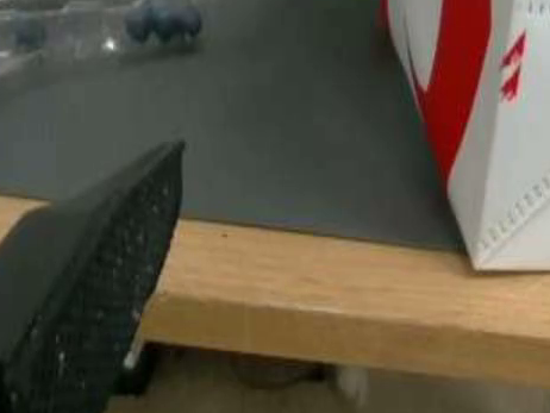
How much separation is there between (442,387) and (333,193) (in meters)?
1.040

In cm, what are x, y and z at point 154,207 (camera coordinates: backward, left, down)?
(-11.2, 2.2, 0.0)

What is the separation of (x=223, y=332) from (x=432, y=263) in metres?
0.098

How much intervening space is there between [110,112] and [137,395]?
96.9 cm

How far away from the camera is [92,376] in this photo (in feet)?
0.302

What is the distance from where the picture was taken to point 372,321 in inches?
9.69

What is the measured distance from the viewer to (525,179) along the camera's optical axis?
9.34 inches

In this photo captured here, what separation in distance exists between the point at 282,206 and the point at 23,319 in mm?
231

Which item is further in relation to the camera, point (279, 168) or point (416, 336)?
point (279, 168)

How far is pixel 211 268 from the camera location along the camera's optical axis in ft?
0.903

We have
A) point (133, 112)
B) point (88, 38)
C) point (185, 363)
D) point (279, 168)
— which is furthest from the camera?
point (185, 363)

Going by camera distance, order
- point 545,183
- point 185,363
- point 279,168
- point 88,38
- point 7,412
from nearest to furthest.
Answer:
point 7,412, point 545,183, point 279,168, point 88,38, point 185,363

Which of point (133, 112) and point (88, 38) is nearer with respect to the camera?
point (133, 112)

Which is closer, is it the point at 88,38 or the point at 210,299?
the point at 210,299

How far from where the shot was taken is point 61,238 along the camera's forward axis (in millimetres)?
92

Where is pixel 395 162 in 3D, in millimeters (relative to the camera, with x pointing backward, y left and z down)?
(-337, -71, -19)

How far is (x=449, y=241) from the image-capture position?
0.915 feet

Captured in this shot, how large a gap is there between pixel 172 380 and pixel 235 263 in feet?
3.540

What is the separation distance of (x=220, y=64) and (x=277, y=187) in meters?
0.147

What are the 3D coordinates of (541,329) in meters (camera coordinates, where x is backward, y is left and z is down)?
(-0.232, -0.111, 0.039)

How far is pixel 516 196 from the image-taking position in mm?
241

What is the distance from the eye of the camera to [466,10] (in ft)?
0.822

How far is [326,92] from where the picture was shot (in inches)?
16.03
